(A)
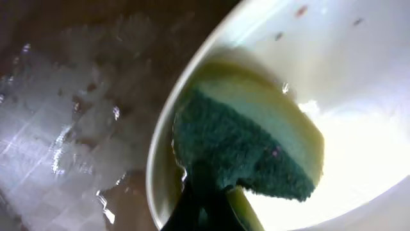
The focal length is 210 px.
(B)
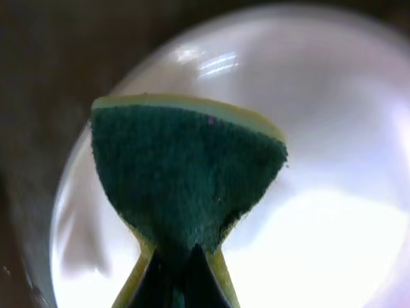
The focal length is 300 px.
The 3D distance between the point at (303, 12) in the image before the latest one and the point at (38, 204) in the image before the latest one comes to 6 in.
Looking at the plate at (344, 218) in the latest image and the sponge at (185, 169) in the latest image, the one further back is the plate.
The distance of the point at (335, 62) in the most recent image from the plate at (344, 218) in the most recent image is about 3 in.
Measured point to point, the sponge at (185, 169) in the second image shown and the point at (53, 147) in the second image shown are 3 in apart.
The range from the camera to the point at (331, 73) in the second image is 6 in.
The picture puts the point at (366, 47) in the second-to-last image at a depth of 3 in.
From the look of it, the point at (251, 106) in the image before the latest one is 3 in from the camera.
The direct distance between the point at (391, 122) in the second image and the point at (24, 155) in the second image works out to 7 in.
